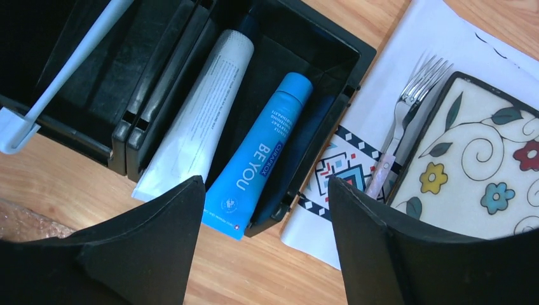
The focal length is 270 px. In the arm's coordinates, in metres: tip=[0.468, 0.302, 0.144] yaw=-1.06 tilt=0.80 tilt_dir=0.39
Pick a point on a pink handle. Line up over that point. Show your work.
Pink handle: at (386, 161)
Going straight down, the gripper lands at: (249, 165)
Gap right in the picture ~ 0.139 m
Gap up in the picture ~ -0.005 m
Picture right, in the arm's axes = (cos(yaw), sin(yaw)) = (cos(-1.06), sin(-1.06)) = (0.489, -0.872)
Picture up, in the arm's axes = (-sin(yaw), cos(yaw)) = (0.872, 0.489)
Move = gap right * picture right + gap up * picture up = 0.139 * (0.489, -0.872) + (-0.005) * (0.872, 0.489) = (0.064, -0.124) m
Target = tip + move = (0.468, 0.302) + (0.064, -0.124) = (0.532, 0.178) m
Length of the move = sqrt(0.064**2 + (-0.124)**2) = 0.140 m
Lined up before the move (within 0.02 m)? 0.140 >= 0.02, so no
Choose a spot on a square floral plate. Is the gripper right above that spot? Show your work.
Square floral plate: at (466, 187)
Going straight down, the gripper lands at: (249, 165)
Gap right in the picture ~ 0.229 m
Gap up in the picture ~ -0.035 m
Picture right, in the arm's axes = (cos(yaw), sin(yaw)) = (cos(-1.06), sin(-1.06)) = (0.489, -0.872)
Picture up, in the arm's axes = (-sin(yaw), cos(yaw)) = (0.872, 0.489)
Move = gap right * picture right + gap up * picture up = 0.229 * (0.489, -0.872) + (-0.035) * (0.872, 0.489) = (0.081, -0.217) m
Target = tip + move = (0.468, 0.302) + (0.081, -0.217) = (0.549, 0.085) m
Length of the move = sqrt(0.081**2 + (-0.217)**2) = 0.232 m
Lined up (within 0.02 m)? 0.232 >= 0.02, so no
